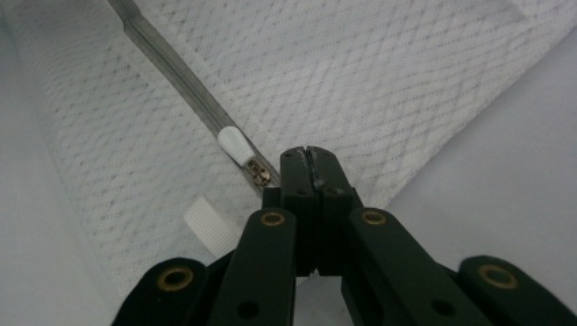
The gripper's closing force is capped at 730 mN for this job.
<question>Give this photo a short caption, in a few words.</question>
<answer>Gripper near a zip on white fabric</answer>
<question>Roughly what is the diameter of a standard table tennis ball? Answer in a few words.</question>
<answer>About 40 millimetres</answer>
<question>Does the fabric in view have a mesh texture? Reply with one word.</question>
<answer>Yes</answer>
<question>Compare the depth of the brass slider @ (256, 170) and pixel (366, 218). Which is farther?</question>
<answer>the brass slider @ (256, 170)</answer>
<question>From where this photo was taken, how far away is pixel (418, 173) (meters)?</question>
<answer>~0.112 m</answer>
<question>Now find how far the brass slider @ (256, 170) is from pixel (418, 173). In meters, please.</question>
<answer>~0.061 m</answer>
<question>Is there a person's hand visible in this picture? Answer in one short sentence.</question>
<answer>No, there is no hand in view.</answer>
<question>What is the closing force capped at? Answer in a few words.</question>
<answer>730 mN</answer>
